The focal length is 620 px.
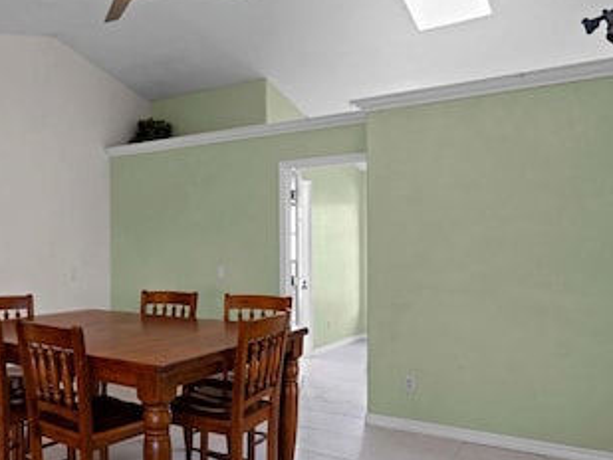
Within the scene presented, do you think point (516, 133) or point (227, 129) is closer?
point (516, 133)

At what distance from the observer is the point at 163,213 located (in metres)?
6.01

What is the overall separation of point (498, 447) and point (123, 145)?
170 inches

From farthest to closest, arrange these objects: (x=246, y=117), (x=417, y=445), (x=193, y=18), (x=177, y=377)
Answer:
(x=246, y=117), (x=193, y=18), (x=417, y=445), (x=177, y=377)

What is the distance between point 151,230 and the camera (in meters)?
6.05

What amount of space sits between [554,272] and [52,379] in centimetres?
307

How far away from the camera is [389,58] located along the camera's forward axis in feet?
19.4

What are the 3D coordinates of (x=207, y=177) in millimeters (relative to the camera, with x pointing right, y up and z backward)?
(-977, 507, -5891)

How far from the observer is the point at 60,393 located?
7.53ft

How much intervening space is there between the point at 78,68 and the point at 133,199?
4.57 feet

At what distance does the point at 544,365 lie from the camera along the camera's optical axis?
4.12 m

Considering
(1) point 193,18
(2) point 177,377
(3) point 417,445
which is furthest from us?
(1) point 193,18

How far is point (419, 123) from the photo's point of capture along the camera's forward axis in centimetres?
448

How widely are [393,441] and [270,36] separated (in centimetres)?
354

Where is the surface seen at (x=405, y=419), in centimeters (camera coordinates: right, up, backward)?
(65, -132, -449)

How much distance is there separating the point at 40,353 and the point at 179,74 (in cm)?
443

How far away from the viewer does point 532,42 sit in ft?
18.3

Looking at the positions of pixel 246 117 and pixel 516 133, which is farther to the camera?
pixel 246 117

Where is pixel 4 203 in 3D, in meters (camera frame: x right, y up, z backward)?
(-2.59, 0.24, -4.93)

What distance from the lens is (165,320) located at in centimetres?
349

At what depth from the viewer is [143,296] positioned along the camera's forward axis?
3.99 meters

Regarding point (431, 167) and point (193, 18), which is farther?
point (193, 18)

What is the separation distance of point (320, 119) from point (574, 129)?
200 centimetres
